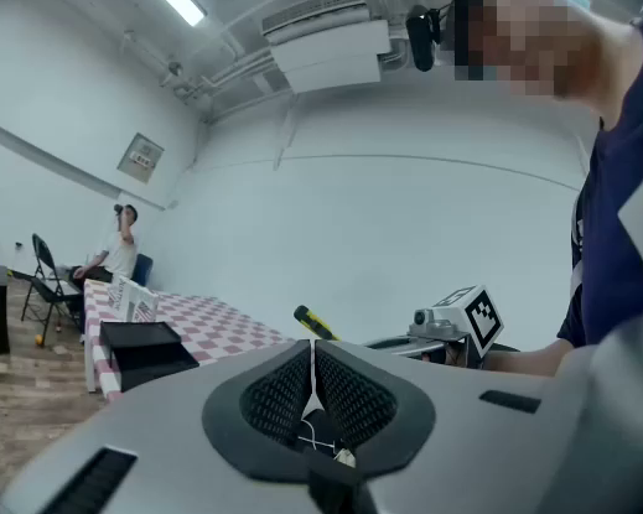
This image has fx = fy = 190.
Compute the depth of the spot at pixel (x=440, y=185) in camera coordinates. In centimetres, please. Roughly is fine. -> about 106 cm
Distance from the spot at pixel (x=440, y=185) to the spot at pixel (x=234, y=136), in centimetres? Roughly is fine. -> about 231 cm
How far from the camera would you say the spot at pixel (x=226, y=160) is, in centimetres? Roughly is fine. -> about 188 cm
Would you say the spot at pixel (x=149, y=209) is behind the spot at pixel (x=467, y=255), depth-wise, from the camera's view? -> yep
Of the two, the spot at pixel (x=449, y=331) and the spot at pixel (x=234, y=136), which one is farther back? -> the spot at pixel (x=234, y=136)
How far away from the viewer does the spot at pixel (x=314, y=196) sit, in centimetres? Roughly is fine. -> about 135 cm
